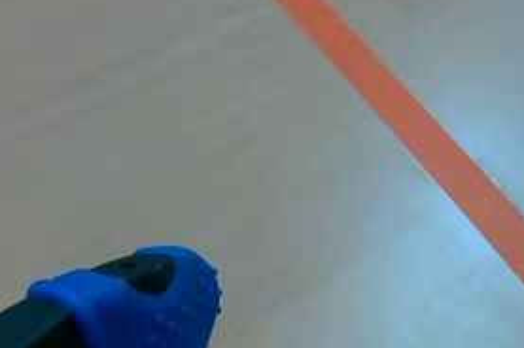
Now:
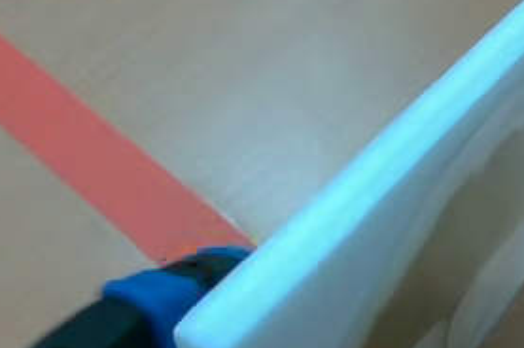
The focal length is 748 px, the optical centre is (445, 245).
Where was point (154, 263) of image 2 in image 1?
[448, 198]
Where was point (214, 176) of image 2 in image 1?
[487, 155]
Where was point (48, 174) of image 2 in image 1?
[396, 140]
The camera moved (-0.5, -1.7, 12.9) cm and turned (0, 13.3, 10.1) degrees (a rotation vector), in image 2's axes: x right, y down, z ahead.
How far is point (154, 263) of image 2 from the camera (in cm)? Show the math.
Match in image 1: (448, 198)
Lens distortion: small
With the camera's turn undone = (448, 198) rotated by (0, -13.3, -10.1) degrees = (264, 213)
Shift in x = 264 − 154 = 110 px
Pixels from centre = 264 − 445 = -181 px
Depth = (focal length × move right − pixels from centre × move ahead) / shift = (748 × (-0.5) − (-181) × 12.9) / 110 = (-374 − (-2334.9)) / 110 = 1960.9 / 110 = 17.8 cm
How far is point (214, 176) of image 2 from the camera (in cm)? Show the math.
Match in image 1: (487, 155)
Lens distortion: small
With the camera's turn undone = (487, 155) rotated by (0, -13.3, -10.1) degrees = (296, 163)
Shift in x = 296 − 214 = 82 px
Pixels from centre = 296 − 445 = -149 px
Depth = (focal length × move right − pixels from centre × move ahead) / shift = (748 × (-0.5) − (-149) × 12.9) / 82 = (-374 − (-1922.1)) / 82 = 1548.1 / 82 = 18.9 cm
